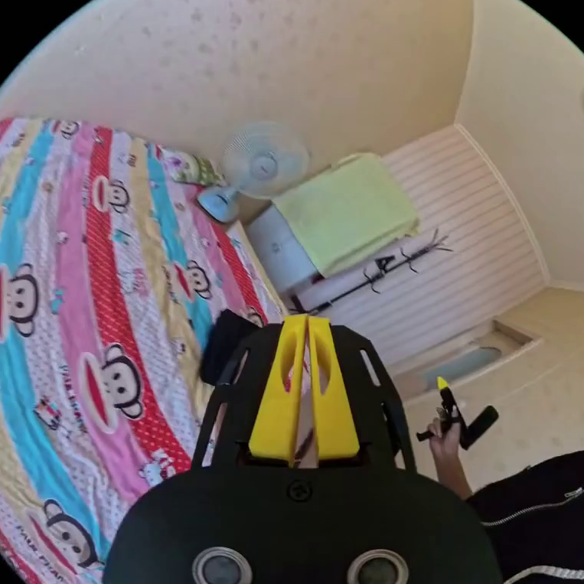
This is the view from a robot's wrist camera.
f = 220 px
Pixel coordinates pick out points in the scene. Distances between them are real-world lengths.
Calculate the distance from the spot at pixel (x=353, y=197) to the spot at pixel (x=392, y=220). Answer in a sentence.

The straight-line distance between the spot at pixel (x=353, y=197) and the spot at pixel (x=392, y=220) is 45 cm.

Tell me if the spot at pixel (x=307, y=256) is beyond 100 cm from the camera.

yes

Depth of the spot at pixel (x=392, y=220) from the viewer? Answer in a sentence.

The spot at pixel (x=392, y=220) appears at a camera distance of 197 cm.

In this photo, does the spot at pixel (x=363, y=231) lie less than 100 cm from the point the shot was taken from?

no

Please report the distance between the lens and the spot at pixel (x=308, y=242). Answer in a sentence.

The camera sees the spot at pixel (x=308, y=242) at a depth of 220 cm.

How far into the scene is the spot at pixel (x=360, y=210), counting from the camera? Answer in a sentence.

The range from the camera to the spot at pixel (x=360, y=210) is 205 cm.

